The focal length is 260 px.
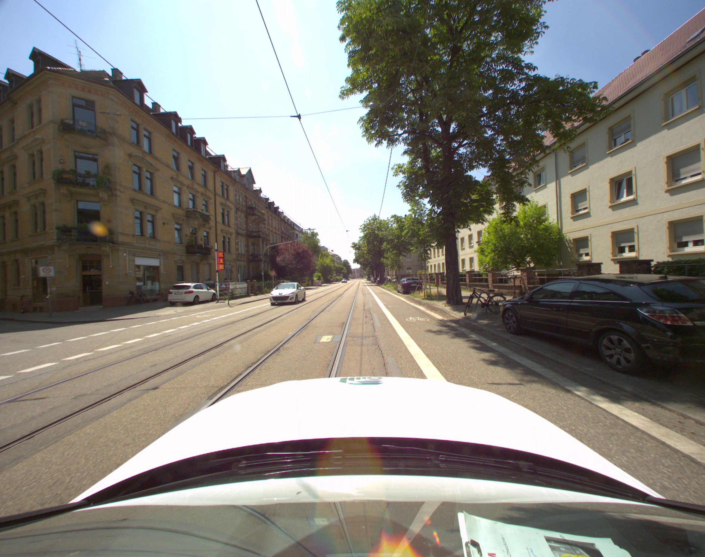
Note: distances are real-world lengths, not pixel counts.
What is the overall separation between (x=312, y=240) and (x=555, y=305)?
6304 centimetres

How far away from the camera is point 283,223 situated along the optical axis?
60.9 m

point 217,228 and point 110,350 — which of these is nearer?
point 110,350

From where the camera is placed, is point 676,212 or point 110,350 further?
point 676,212

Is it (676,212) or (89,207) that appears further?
(89,207)

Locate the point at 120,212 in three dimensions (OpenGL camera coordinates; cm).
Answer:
(-1742, 472, -1940)

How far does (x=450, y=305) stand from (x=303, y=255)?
38999mm

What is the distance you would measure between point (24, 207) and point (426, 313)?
2900 cm

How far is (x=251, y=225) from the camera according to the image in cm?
4303

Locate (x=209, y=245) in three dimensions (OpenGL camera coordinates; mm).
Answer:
(-16039, 3384, -28542)

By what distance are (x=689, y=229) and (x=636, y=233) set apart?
205 centimetres

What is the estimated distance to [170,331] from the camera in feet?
26.8

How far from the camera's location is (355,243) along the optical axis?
55076mm

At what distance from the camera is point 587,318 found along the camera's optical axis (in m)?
4.37

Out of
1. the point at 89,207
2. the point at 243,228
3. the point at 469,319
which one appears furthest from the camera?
the point at 243,228

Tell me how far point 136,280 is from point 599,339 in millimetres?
26651

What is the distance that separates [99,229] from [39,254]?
5005 mm

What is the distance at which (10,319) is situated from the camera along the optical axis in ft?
48.6

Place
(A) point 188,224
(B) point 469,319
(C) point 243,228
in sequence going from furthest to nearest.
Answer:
(C) point 243,228
(A) point 188,224
(B) point 469,319

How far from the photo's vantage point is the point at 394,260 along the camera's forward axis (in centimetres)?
3184

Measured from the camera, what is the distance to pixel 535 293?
5745mm

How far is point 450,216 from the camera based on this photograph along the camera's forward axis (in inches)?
466

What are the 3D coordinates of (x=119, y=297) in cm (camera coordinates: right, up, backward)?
(-1707, -147, -1895)
